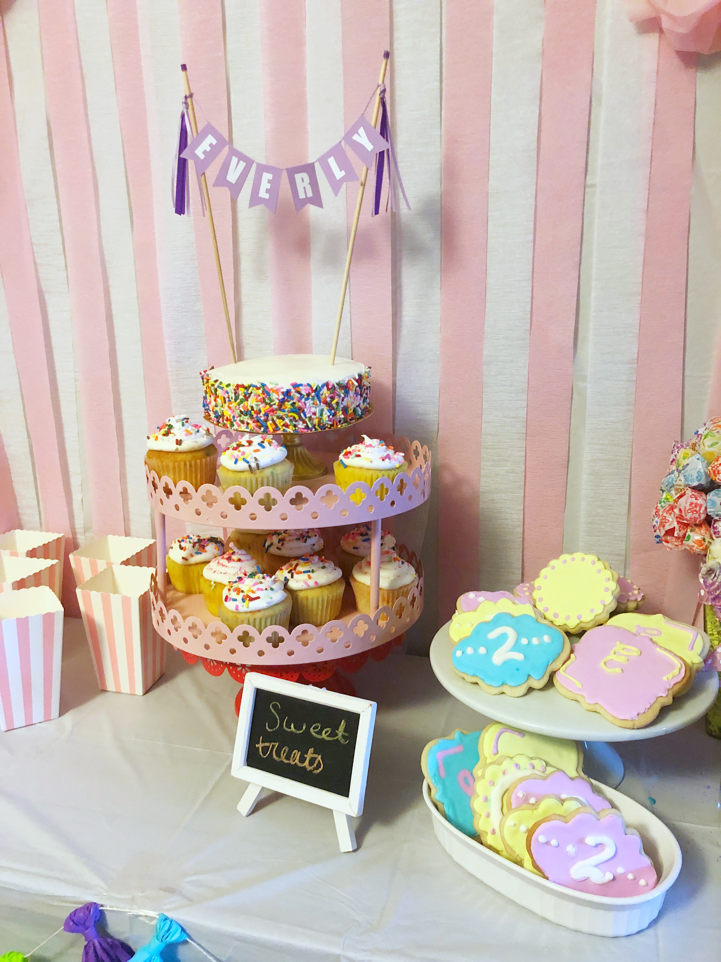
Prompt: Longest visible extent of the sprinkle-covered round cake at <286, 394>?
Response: roughly 6.2 inches

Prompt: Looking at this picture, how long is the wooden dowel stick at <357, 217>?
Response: roughly 12.6 inches

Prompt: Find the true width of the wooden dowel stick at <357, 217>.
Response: roughly 0.2 inches

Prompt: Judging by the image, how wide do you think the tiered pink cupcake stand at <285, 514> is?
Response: roughly 11.1 inches

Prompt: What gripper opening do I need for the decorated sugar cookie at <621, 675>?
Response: roughly 4.2 inches

